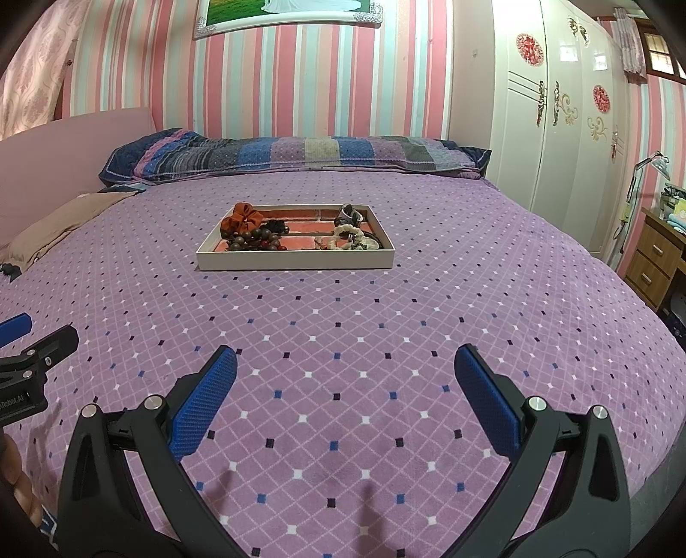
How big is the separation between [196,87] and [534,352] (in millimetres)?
2278

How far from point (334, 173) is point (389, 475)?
1125 mm

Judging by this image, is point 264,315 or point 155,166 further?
point 155,166

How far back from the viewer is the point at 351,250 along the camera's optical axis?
1.369 ft

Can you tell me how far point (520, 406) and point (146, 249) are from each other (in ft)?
2.145

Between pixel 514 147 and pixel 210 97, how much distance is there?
2040 mm

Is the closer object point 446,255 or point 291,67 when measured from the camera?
point 446,255

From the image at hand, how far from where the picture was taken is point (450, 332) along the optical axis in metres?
0.301

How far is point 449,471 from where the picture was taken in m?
0.158

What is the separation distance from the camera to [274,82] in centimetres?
144.5

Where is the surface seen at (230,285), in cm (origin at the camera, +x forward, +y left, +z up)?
(37.7, 17.0, -1.9)

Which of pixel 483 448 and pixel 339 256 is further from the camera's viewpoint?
pixel 339 256

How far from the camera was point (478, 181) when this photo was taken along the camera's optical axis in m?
1.208

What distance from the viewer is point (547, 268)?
1.474 ft

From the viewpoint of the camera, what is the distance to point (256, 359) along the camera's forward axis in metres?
0.258

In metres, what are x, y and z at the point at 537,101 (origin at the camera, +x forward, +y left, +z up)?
(0.975, -1.134, 0.998)

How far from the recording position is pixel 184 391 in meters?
0.069

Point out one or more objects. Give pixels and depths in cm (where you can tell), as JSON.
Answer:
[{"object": "tray", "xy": [296, 259], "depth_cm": 41.6}, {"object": "wooden nightstand", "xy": [656, 262]}]
